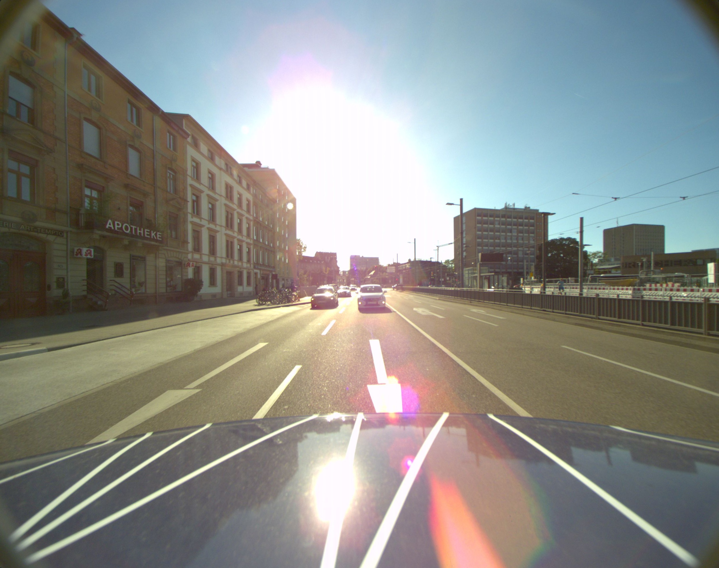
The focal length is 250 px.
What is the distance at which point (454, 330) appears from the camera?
8758 mm

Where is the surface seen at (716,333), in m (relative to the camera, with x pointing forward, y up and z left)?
(5.98, -1.10, -8.42)

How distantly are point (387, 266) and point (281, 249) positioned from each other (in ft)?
90.1

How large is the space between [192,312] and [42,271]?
22.3 ft

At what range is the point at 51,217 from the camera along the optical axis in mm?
12834

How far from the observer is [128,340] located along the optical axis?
7.69 meters

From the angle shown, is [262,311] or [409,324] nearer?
[409,324]

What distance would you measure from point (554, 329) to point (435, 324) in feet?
13.3

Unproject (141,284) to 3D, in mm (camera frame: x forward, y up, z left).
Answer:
(18396, 162, 15998)

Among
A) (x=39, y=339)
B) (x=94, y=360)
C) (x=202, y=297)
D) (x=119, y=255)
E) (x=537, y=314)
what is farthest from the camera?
(x=202, y=297)

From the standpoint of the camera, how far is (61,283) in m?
13.2

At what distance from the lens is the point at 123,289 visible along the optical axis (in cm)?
1602

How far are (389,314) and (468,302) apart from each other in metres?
9.75

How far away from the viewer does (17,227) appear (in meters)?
11.5

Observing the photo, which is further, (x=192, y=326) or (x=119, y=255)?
(x=119, y=255)

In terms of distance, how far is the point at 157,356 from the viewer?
6.23 meters

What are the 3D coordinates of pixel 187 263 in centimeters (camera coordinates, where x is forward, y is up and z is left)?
(2229, 203, 1535)

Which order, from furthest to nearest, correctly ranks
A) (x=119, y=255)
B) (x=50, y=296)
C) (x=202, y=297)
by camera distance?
(x=202, y=297), (x=119, y=255), (x=50, y=296)

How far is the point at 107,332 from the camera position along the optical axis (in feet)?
28.9

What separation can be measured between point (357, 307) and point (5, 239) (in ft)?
56.7

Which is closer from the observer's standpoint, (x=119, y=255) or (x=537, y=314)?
(x=537, y=314)

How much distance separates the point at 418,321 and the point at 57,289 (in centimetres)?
1830

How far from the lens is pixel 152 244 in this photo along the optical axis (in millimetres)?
17882
